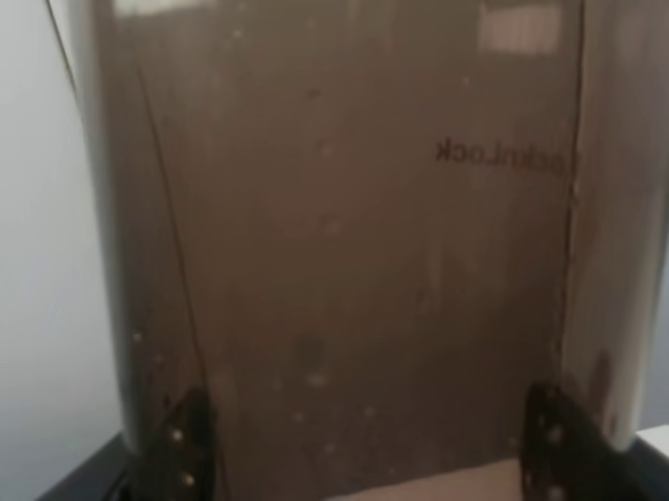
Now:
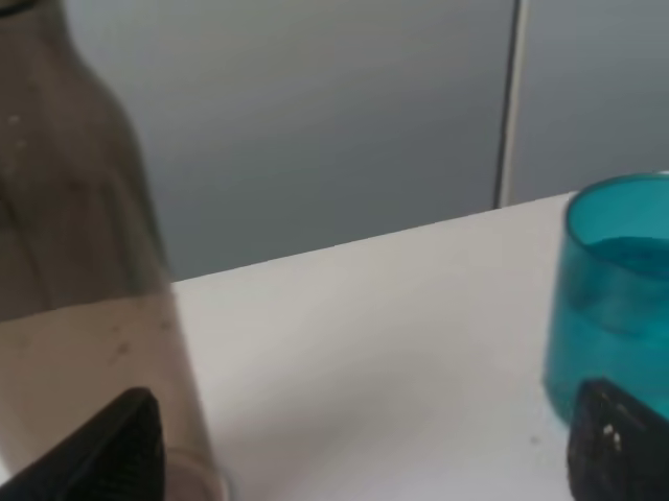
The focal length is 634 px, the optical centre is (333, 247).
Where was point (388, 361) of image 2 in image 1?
out of view
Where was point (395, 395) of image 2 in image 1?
out of view
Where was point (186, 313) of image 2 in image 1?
out of view
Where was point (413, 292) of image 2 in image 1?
out of view
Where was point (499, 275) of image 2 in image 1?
out of view
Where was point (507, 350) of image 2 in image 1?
out of view
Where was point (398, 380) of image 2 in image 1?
out of view
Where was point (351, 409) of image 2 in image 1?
out of view
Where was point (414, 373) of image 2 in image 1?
out of view
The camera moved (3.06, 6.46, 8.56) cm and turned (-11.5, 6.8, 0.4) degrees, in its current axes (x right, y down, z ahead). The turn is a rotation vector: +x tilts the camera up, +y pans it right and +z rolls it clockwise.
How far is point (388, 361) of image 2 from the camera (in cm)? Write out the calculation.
Same point in image 1: out of view, so can't triangulate
Depth by eye ≈ 30.8 cm
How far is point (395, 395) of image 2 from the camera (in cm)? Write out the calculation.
Same point in image 1: out of view, so can't triangulate
Depth by eye ≈ 29.0 cm
